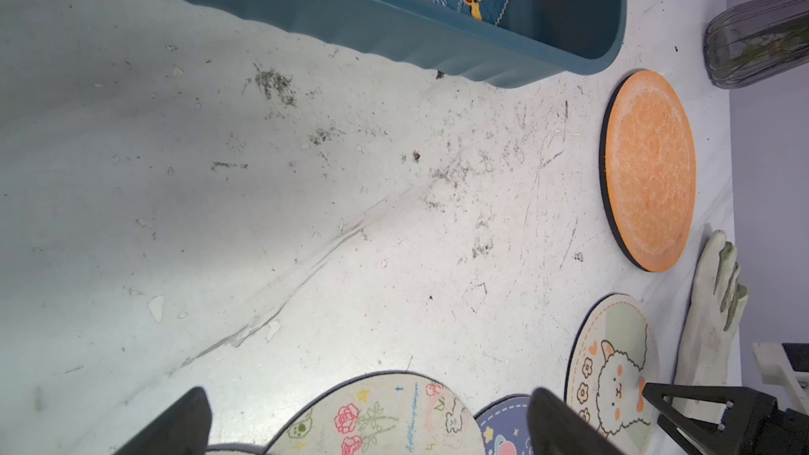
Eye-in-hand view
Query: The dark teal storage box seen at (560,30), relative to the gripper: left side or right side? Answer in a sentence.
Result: With respect to the fingers, the dark teal storage box seen at (560,30) is located on the right.
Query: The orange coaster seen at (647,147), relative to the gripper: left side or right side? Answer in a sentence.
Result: With respect to the fingers, the orange coaster seen at (647,147) is located on the right.
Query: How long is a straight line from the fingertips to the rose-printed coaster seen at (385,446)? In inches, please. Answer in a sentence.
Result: The rose-printed coaster seen at (385,446) lies roughly 5.1 in from the fingertips.
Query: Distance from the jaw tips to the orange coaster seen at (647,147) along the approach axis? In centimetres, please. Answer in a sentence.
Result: The along-axis distance from the fingertips to the orange coaster seen at (647,147) works out to 29.3 cm.
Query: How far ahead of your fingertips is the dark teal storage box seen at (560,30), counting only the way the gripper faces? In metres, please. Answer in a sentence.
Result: Along where the gripper points, the separation between its tips and the dark teal storage box seen at (560,30) is 0.211 m.
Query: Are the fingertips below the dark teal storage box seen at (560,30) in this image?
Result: Yes.
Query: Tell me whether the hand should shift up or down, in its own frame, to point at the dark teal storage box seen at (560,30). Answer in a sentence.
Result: To aim directly at the dark teal storage box seen at (560,30), the end effector must shift, in its own frame, up.
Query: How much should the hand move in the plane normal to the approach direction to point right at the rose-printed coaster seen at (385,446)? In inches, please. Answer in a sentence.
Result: The sideways and vertical offset from the gripper's axis to the rose-printed coaster seen at (385,446) is 0.3 in to the right and 4.6 in down.
